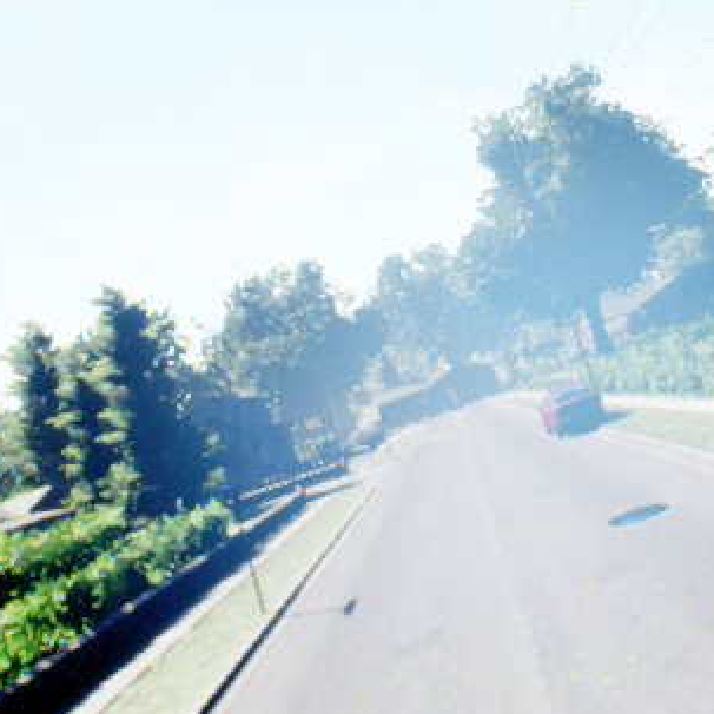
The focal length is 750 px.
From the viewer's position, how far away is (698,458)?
15.1 metres

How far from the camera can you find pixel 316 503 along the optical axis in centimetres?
3608

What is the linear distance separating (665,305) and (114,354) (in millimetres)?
51776

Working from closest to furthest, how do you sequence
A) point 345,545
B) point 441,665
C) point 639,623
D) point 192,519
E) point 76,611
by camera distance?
point 639,623, point 441,665, point 76,611, point 345,545, point 192,519

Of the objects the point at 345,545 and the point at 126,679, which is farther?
the point at 345,545

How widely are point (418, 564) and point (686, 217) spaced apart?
59.1m

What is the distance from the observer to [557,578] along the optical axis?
10.8m

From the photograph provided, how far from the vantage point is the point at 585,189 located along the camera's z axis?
164 ft

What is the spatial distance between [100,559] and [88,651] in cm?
467

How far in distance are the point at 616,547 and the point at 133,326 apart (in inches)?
1751

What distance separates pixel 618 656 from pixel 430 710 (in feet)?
6.51

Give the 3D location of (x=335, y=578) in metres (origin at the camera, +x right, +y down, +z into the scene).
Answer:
(-0.26, 4.53, 17.22)

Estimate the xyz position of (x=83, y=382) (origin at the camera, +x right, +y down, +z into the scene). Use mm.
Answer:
(-21706, 1452, 68499)

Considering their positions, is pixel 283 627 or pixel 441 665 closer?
pixel 441 665

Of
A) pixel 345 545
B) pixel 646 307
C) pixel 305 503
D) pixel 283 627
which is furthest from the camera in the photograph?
pixel 646 307

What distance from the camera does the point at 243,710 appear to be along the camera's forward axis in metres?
10.8

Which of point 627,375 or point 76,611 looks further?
point 627,375

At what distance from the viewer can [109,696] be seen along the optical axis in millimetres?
14025

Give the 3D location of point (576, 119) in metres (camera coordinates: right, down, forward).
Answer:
(16.32, -17.72, 52.45)

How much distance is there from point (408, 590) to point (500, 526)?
3.03 meters

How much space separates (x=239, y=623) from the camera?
15.8 meters

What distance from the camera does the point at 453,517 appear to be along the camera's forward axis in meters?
19.2

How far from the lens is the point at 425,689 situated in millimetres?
8823
